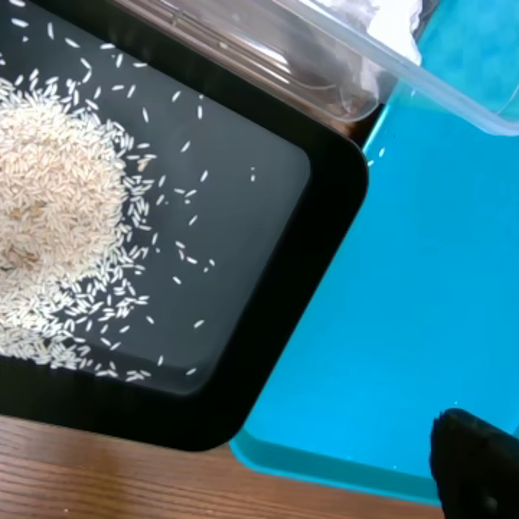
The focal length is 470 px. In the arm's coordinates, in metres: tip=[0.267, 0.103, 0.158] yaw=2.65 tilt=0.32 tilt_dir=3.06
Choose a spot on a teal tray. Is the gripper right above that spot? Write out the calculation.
Teal tray: at (505, 250)
Spot straight below the gripper: (117, 225)
Offset right in the image ~ 0.273 m
Offset up in the image ~ -0.037 m
Image right, in the arm's axes = (cos(yaw), sin(yaw)) = (cos(2.65), sin(2.65)) = (-0.882, 0.472)
Image up, in the arm's axes = (-sin(yaw), cos(yaw)) = (-0.472, -0.882)
Move = offset right * image right + offset up * image up = 0.273 * (-0.882, 0.472) + (-0.037) * (-0.472, -0.882) = (-0.223, 0.161) m
Target = tip + move = (0.267, 0.103) + (-0.223, 0.161) = (0.044, 0.264) m
Distance to move = sqrt((-0.223)**2 + 0.161**2) = 0.275 m
Lined up (within 0.02 m)? 0.275 >= 0.02, so no
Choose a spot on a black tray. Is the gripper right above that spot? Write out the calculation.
Black tray: at (274, 221)
Spot straight below the gripper: (117, 225)
Offset right in the image ~ 0.090 m
Offset up in the image ~ -0.004 m
Image right, in the arm's axes = (cos(yaw), sin(yaw)) = (cos(2.65), sin(2.65)) = (-0.882, 0.472)
Image up, in the arm's axes = (-sin(yaw), cos(yaw)) = (-0.472, -0.882)
Move = offset right * image right + offset up * image up = 0.090 * (-0.882, 0.472) + (-0.004) * (-0.472, -0.882) = (-0.077, 0.046) m
Target = tip + move = (0.267, 0.103) + (-0.077, 0.046) = (0.190, 0.149) m
Distance to move = sqrt((-0.077)**2 + 0.046**2) = 0.090 m
Lined up (within 0.02 m)? 0.090 >= 0.02, so no
